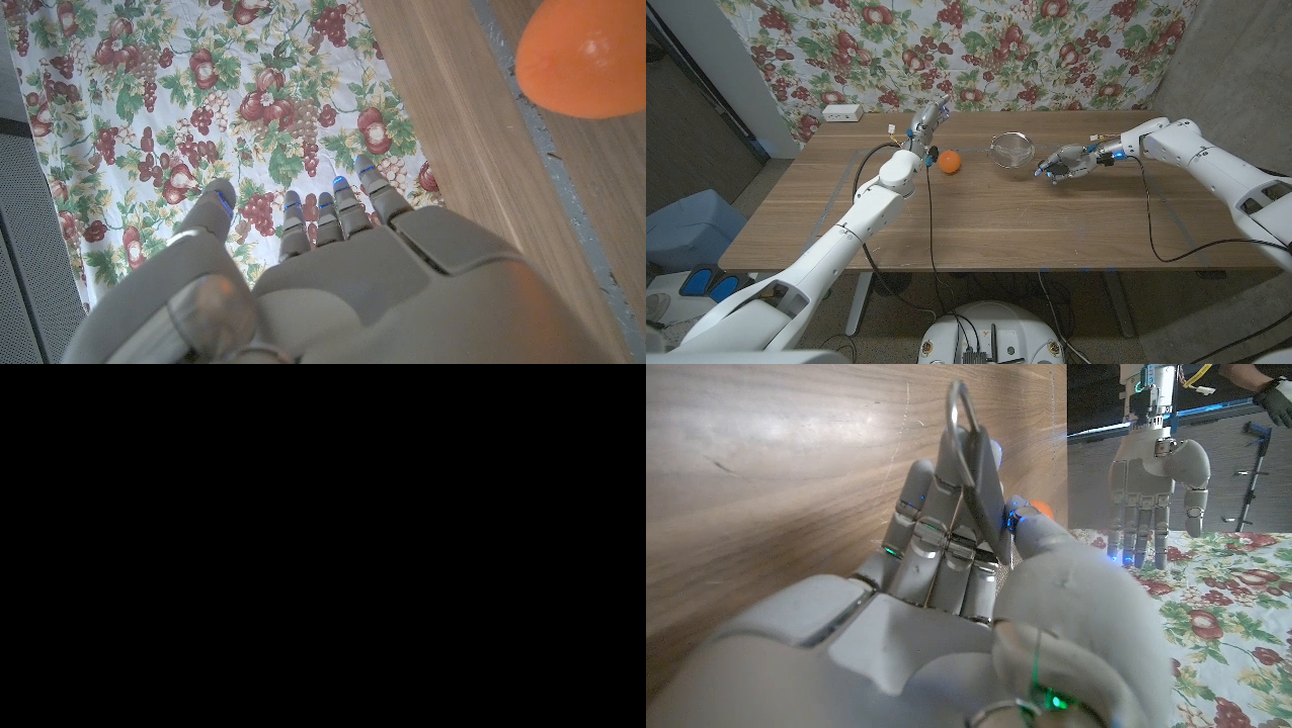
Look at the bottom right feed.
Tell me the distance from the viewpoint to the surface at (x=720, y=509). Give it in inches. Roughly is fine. 5 in or so.
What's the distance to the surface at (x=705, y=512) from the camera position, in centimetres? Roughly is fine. I'd say 11 cm.
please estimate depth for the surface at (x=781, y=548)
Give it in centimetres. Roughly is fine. Approximately 14 cm.
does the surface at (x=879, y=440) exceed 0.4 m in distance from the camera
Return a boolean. false
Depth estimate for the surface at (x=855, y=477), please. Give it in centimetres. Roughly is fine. 17 cm.
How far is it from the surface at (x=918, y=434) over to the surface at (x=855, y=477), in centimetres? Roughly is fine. 8 cm
